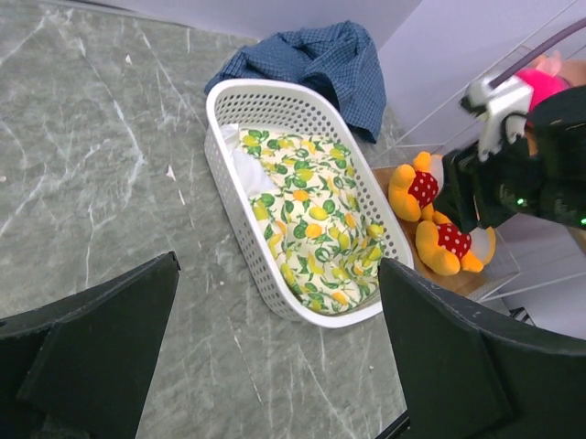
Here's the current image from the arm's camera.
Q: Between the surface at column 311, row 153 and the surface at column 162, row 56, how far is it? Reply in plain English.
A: In the real scene, the surface at column 162, row 56 and the surface at column 311, row 153 are separated by 283mm, point to point.
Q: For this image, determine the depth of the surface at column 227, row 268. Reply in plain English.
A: Measured from the camera, the surface at column 227, row 268 is 455mm away.
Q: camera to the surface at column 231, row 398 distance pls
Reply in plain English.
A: Looking through the camera, the surface at column 231, row 398 is about 388mm away.
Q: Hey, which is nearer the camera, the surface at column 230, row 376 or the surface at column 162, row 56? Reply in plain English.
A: For the surface at column 230, row 376 versus the surface at column 162, row 56, closer to the camera is the surface at column 230, row 376.
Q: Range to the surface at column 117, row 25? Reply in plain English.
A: The surface at column 117, row 25 is at a depth of 539mm.
